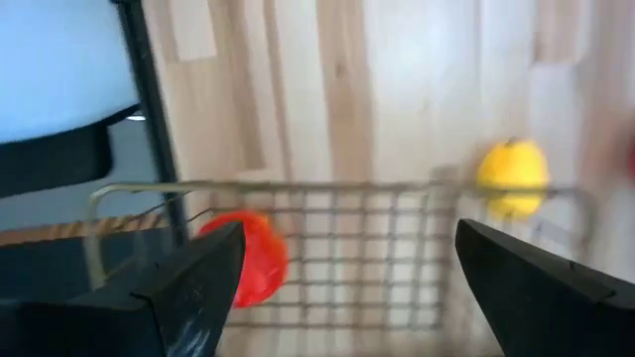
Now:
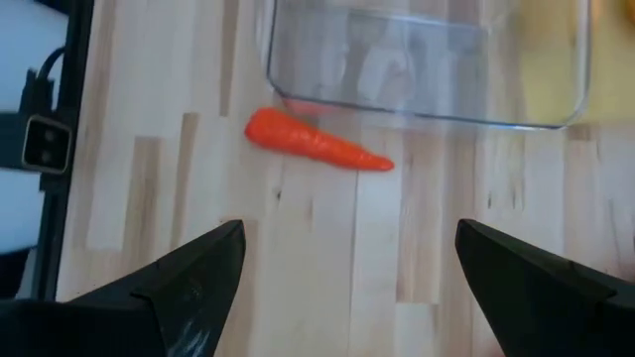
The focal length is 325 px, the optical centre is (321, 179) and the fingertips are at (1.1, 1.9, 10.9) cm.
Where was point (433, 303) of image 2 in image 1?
[576, 62]
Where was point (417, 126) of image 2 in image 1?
out of view
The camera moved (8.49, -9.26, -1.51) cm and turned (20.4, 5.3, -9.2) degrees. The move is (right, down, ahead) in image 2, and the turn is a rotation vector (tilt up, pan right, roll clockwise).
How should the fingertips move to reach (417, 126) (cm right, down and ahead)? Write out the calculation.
In image 1: out of view, so can't triangulate
Depth by eye ≈ 33.3 cm
Right of the camera = (x - centre x) * depth / focal length = (417 - 321) * 33.3 / 325 = 9.8 cm
Down from the camera = (y - centre y) * depth / focal length = (126 - 179) * 33.3 / 325 = -5.4 cm
Offset = (right, down, depth) - fingertips = (9.8, -5.4, 33.3) - (1.1, 1.9, 10.9) = (8.7, -7.3, 22.4) cm
Between the fingers? no
